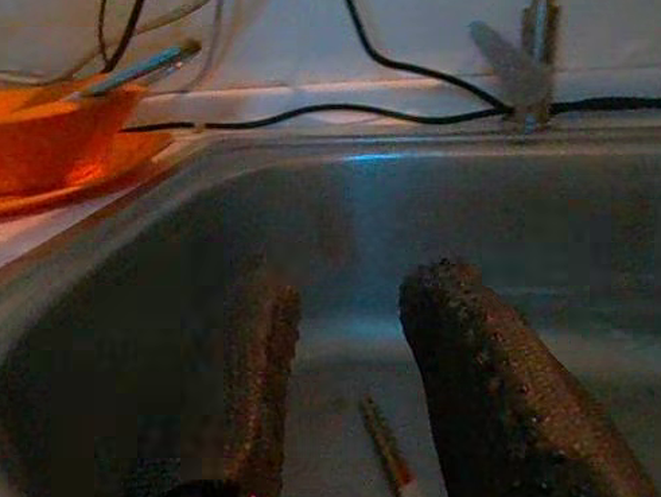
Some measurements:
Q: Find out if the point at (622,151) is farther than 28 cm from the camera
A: Yes.
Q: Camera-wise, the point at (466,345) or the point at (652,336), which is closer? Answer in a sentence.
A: It's the point at (466,345).
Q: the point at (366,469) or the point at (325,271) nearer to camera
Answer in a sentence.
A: The closer one is the point at (366,469).
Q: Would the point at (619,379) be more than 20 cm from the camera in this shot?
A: Yes.
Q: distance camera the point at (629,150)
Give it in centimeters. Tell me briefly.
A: About 38 cm.
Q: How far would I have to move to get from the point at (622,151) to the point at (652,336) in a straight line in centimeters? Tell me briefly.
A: roughly 14 cm
